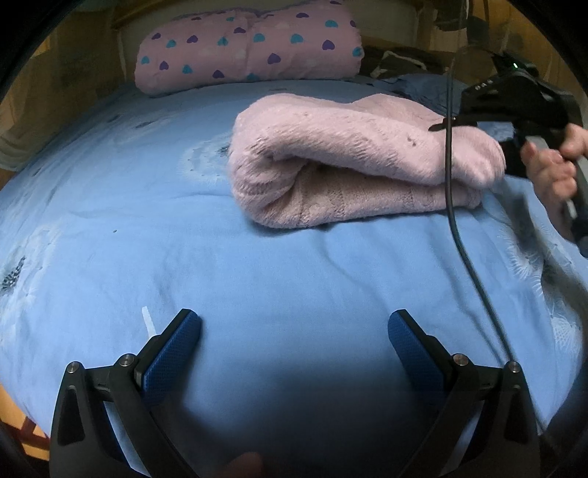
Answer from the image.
how far away is the spot at pixel 462,186 from the camera in this shot
Measure in inches.
6.0
What depth would a depth sensor at the camera report for the spot at pixel 336,74, in inches?
23.3
How far does the camera sit from the spot at pixel 405,261, in inches?
5.2
Compare the spot at pixel 422,243 with the spot at pixel 445,313: which one is closer to the camera?
spot at pixel 445,313
